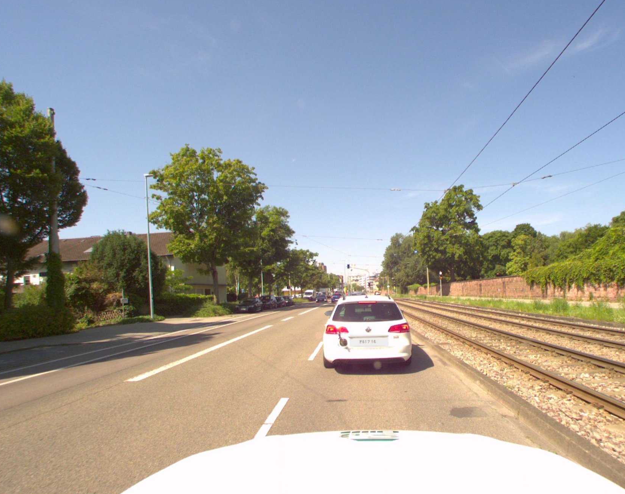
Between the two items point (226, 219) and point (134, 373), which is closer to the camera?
point (134, 373)

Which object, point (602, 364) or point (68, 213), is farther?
point (68, 213)

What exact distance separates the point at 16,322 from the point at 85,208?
270 inches

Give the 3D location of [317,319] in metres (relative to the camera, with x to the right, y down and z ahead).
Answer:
(0.37, 4.02, 20.28)

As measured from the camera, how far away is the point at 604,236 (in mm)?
20280

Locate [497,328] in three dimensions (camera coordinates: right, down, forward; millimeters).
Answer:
(6689, 2876, 12103)

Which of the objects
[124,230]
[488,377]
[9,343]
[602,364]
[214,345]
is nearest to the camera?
[488,377]

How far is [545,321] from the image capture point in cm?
1329

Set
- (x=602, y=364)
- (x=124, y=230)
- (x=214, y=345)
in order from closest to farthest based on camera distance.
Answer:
(x=602, y=364) → (x=214, y=345) → (x=124, y=230)

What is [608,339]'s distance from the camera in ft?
25.2

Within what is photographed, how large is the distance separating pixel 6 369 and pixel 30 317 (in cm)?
739

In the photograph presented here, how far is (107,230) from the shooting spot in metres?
30.8

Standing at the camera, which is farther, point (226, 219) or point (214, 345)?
point (226, 219)

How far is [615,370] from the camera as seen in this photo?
5466 mm

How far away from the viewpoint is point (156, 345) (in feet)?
42.8

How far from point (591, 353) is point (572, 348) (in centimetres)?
74

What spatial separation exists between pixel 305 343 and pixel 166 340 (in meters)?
7.08

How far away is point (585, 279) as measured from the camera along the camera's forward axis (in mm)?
20735

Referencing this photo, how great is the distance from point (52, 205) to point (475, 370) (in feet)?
65.6

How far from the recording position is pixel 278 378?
631cm

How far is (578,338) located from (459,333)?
3598 millimetres

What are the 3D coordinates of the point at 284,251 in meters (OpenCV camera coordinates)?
(-3.28, 0.77, 50.04)

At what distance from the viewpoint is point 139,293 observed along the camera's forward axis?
2921 centimetres
